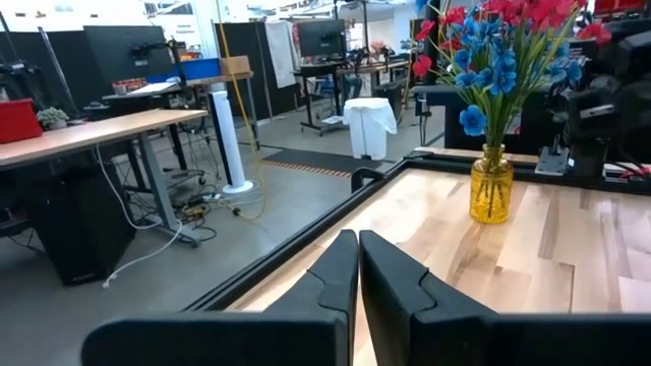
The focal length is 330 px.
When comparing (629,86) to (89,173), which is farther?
(89,173)

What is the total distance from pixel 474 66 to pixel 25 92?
2979 millimetres

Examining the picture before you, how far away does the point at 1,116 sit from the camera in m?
1.789

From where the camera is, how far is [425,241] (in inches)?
20.58

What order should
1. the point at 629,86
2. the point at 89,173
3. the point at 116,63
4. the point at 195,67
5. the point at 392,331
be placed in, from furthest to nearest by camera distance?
the point at 195,67 > the point at 116,63 > the point at 89,173 > the point at 629,86 > the point at 392,331

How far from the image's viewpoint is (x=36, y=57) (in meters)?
3.123

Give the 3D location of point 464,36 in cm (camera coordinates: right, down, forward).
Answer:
(18.5, -20.5, 44.6)

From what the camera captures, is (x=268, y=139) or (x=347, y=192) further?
(x=268, y=139)

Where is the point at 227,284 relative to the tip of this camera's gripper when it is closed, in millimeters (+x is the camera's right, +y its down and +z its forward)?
(-148, 115, 338)

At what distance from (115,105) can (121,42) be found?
1.693 ft

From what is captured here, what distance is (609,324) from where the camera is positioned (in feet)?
0.114

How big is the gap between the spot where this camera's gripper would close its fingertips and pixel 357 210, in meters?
0.539

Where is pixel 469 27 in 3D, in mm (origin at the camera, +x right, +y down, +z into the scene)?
(188, -211, 435)

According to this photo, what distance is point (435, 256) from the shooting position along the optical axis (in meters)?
0.483

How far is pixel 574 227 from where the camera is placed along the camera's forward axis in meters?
0.510

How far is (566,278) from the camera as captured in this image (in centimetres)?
41.1

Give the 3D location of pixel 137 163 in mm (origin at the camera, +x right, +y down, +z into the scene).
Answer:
(-1663, -201, 2855)

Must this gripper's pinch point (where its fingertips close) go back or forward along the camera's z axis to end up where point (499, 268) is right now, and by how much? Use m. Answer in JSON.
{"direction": "forward", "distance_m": 0.332}

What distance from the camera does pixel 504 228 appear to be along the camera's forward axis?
20.95 inches

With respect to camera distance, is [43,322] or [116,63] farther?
[116,63]

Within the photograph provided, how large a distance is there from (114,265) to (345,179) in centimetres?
193.6

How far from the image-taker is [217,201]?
2925 millimetres

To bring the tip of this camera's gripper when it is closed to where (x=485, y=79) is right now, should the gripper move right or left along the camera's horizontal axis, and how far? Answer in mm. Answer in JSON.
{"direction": "right", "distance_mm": 205}

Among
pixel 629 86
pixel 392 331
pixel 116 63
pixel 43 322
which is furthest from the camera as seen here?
pixel 116 63

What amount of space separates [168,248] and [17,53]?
2589 mm

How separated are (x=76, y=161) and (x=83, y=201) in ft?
1.211

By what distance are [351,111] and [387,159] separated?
62.9cm
